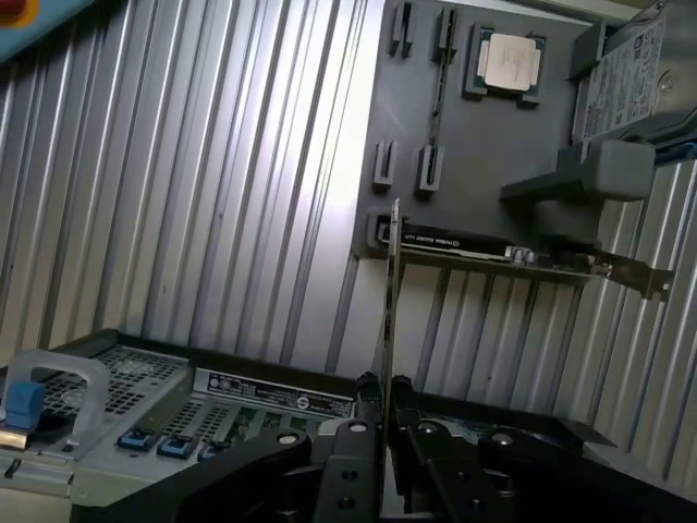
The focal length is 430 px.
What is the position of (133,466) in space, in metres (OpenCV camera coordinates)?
(-0.101, 0.095, 0.201)

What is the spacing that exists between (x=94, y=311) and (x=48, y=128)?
0.152 metres

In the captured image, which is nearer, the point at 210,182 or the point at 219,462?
the point at 219,462

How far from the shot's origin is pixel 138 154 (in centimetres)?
34.6

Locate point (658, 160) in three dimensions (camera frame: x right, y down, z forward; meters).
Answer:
(0.187, -0.064, 0.255)

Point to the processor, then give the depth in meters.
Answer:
(513, 60), 0.336 meters

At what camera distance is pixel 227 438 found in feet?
0.924

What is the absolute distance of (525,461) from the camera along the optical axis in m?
0.093

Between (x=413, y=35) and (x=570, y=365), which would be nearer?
(x=413, y=35)

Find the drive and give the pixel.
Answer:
(627, 71)

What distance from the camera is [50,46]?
13.36 inches

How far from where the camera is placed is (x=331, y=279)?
1.184 ft

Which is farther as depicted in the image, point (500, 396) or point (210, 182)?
point (500, 396)

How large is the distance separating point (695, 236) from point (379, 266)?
0.282 meters

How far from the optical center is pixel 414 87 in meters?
0.347

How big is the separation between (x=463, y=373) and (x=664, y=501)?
0.996ft

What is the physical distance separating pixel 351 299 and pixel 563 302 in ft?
0.607

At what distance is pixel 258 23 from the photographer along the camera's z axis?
0.346 m

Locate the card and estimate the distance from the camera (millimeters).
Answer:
[457, 245], 283 millimeters

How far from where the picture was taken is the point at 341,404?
35.2 cm
